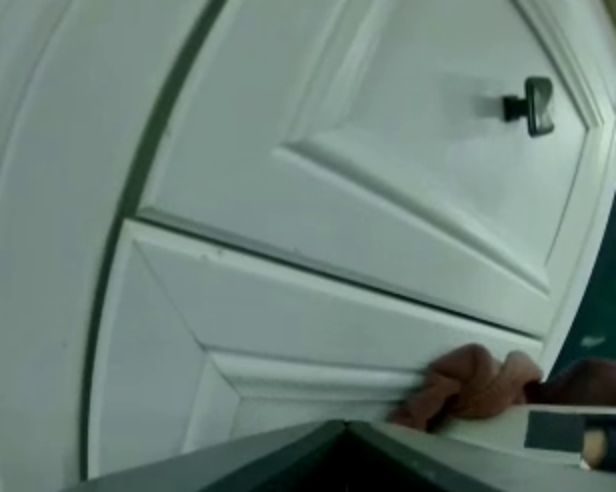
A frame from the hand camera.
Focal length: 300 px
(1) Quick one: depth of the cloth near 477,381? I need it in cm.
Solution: Its depth is about 13.0 cm.
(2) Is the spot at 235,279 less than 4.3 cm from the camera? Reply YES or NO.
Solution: NO
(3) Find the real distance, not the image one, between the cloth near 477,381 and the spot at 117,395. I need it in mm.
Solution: Roughly 155 mm in a straight line.
